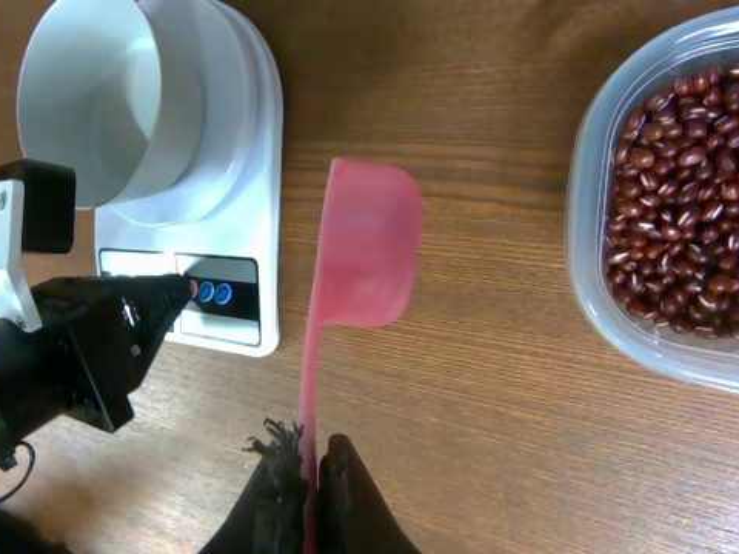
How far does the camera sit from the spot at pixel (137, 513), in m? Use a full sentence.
The distance from the camera to the spot at pixel (137, 513) is 0.376 m.

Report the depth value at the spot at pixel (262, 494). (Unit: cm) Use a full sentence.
Seen from the camera, the spot at pixel (262, 494) lies at a depth of 6.7 cm.

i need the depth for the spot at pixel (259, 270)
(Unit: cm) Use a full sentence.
In camera coordinates, the spot at pixel (259, 270) has a depth of 29.4 cm.

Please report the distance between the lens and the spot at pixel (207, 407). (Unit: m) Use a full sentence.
The distance between the lens and the spot at pixel (207, 407) is 0.342 m.

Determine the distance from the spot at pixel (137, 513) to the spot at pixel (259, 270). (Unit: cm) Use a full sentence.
The 3D distance between the spot at pixel (137, 513) and the spot at pixel (259, 270) comes to 23.8 cm.

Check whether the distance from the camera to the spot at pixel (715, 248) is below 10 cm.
No

